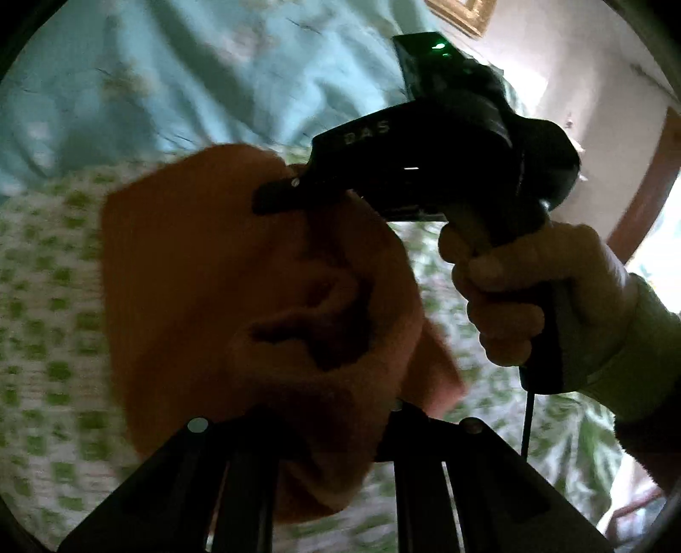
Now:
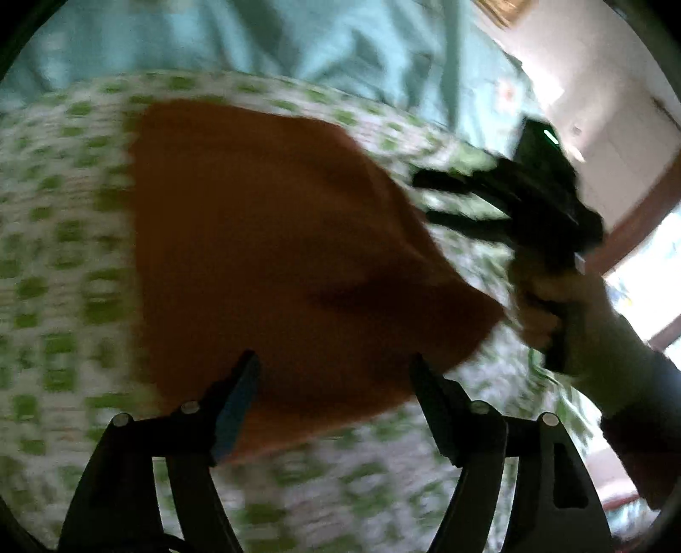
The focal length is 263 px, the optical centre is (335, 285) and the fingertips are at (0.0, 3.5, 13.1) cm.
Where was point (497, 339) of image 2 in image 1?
[509, 374]
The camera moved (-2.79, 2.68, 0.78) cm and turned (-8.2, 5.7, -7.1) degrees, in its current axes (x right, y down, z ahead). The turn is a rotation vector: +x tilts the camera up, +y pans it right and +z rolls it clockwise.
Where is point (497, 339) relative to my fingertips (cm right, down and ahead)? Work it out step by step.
Same point in image 1: (509, 374)
Lens distortion: too large to triangulate
Depth by eye ≈ 27.4 cm
Right of the camera ≈ 19.9 cm
Down from the camera ≈ 6.6 cm
Offset = (right, down, depth) - fingertips = (19.9, 6.6, 27.4) - (0.0, 3.5, 13.1) = (19.9, 3.1, 14.3) cm
Between the fingers? no
